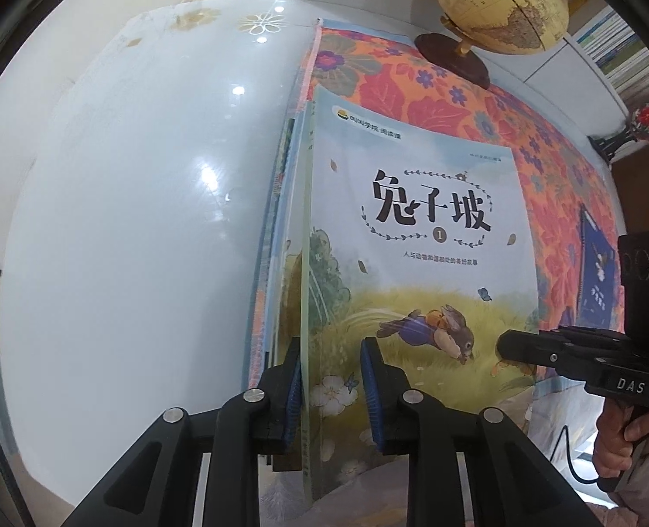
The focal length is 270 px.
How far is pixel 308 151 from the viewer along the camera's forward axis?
0.128 m

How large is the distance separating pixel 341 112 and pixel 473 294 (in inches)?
5.71

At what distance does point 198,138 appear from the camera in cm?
20.1

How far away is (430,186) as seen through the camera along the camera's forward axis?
15.6 centimetres

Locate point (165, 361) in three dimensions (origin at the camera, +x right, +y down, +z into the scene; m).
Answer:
(-0.118, 0.070, 0.162)

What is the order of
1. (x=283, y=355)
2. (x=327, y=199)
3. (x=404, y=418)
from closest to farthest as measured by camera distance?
(x=404, y=418) < (x=283, y=355) < (x=327, y=199)

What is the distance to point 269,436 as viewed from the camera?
0.063 m

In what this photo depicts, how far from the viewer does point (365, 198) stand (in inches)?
5.69

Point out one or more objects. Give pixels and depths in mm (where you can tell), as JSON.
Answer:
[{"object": "dark blue book", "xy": [599, 277]}, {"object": "glossy white table", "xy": [114, 246], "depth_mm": 170}, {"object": "globe", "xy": [503, 16]}, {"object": "thin book", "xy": [421, 230], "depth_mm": 148}, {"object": "red flower ornament", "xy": [647, 115]}]

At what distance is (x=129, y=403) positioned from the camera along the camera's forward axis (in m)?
0.148

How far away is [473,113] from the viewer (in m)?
0.257

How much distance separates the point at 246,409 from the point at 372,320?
7.8 centimetres

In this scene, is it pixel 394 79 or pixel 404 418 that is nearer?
pixel 404 418

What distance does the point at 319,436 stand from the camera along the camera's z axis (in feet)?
0.335

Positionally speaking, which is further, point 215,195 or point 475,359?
point 215,195

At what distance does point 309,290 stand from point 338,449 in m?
0.078

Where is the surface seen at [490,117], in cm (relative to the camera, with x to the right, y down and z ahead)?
(21.6, -19.8, 26.5)

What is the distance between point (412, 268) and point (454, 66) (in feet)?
1.136
